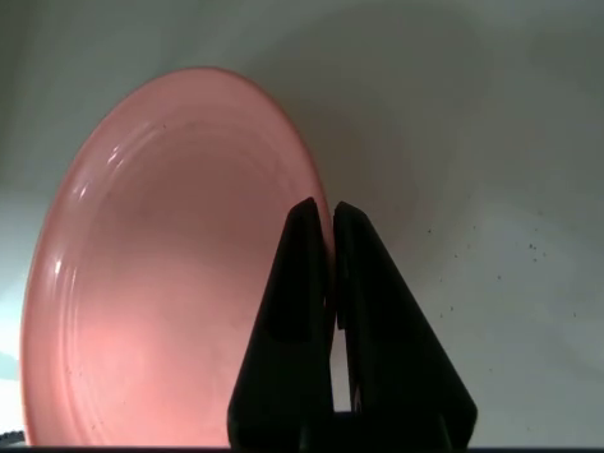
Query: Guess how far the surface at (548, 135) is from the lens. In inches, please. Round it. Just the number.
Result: 6
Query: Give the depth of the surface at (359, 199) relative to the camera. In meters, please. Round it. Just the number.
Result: 0.17
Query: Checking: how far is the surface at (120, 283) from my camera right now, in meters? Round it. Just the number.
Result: 0.17
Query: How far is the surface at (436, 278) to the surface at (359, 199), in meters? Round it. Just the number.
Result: 0.04
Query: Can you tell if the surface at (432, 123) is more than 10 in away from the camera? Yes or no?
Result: no
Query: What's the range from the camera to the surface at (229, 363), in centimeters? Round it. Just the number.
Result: 15
